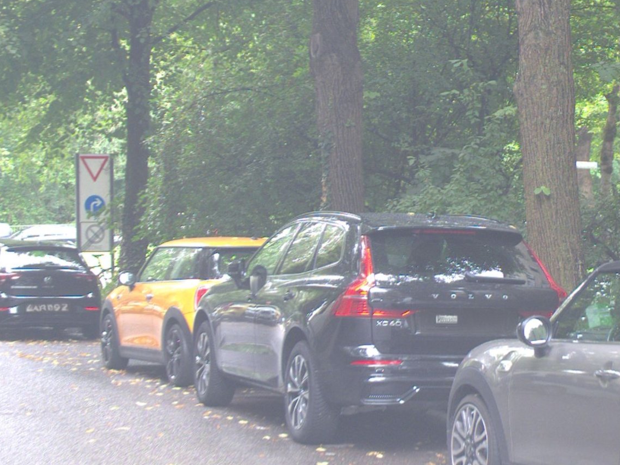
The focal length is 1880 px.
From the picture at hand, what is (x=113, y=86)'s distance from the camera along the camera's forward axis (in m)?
33.8

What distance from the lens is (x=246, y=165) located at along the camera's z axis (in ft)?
94.2

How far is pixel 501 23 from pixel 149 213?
8.81 metres

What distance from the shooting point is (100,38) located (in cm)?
3320

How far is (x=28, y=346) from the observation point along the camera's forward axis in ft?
79.8

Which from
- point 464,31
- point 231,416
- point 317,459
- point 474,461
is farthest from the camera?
point 464,31

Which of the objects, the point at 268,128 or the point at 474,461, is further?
the point at 268,128

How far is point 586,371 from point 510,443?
36.7 inches

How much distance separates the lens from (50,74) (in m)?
34.8

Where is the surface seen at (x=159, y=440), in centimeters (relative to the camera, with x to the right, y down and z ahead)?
(-107, 147, 1339)

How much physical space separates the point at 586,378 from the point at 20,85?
982 inches

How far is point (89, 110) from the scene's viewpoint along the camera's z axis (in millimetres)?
34507

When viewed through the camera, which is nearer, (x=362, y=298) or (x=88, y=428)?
(x=362, y=298)

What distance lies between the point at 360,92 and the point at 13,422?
9062mm

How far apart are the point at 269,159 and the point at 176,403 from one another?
42.5 feet

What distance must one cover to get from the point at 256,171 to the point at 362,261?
15.9 m

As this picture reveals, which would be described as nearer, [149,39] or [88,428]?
[88,428]

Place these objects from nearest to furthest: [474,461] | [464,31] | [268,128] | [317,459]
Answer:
[474,461]
[317,459]
[268,128]
[464,31]

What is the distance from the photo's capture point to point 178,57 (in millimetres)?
32827

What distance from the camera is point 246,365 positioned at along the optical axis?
15233mm

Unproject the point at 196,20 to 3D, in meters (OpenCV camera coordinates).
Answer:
(-1.98, -3.69, 33.00)

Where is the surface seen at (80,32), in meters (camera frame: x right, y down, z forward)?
(-3.93, -3.41, 32.30)

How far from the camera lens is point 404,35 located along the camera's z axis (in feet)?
100
